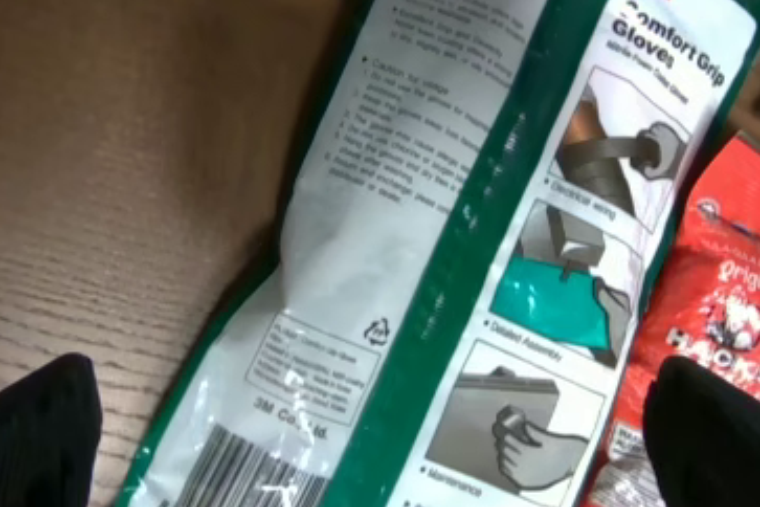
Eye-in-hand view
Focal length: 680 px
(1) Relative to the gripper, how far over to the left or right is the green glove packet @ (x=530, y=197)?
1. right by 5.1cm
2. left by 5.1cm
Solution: 1. right by 5.1cm
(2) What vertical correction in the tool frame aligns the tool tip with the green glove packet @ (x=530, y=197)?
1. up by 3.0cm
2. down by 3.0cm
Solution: 2. down by 3.0cm
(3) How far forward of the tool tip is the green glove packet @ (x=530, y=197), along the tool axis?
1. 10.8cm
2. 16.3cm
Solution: 1. 10.8cm
